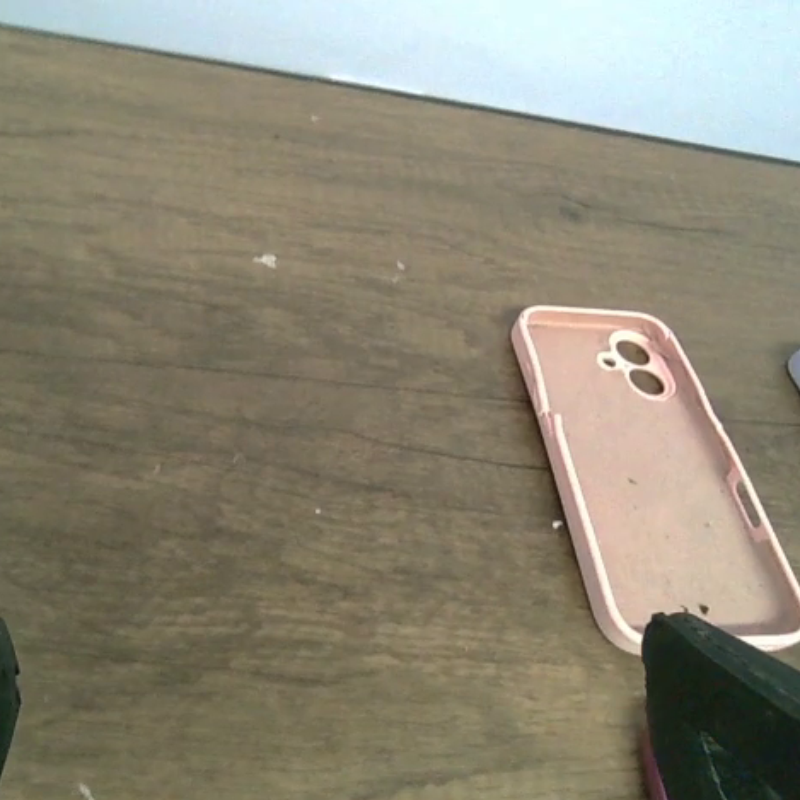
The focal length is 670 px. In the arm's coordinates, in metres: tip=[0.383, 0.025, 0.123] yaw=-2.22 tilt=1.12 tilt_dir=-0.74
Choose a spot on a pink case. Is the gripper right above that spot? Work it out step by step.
Pink case: at (657, 478)
Spot straight below the gripper: (257, 792)
Error right in the image ~ 0.152 m
Error up in the image ~ 0.111 m
Image right, in the arm's axes = (cos(yaw), sin(yaw)) = (cos(-2.22), sin(-2.22)) = (-0.605, -0.797)
Image up, in the arm's axes = (-sin(yaw), cos(yaw)) = (0.797, -0.605)
Move = error right * image right + error up * image up = 0.152 * (-0.605, -0.797) + 0.111 * (0.797, -0.605) = (-0.003, -0.188) m
New position = tip + move = (0.383, 0.025) + (-0.003, -0.188) = (0.380, -0.163) m
Distance to move = sqrt((-0.003)**2 + (-0.188)**2) = 0.188 m
Lined up (within 0.02 m)? 0.188 >= 0.02, so no
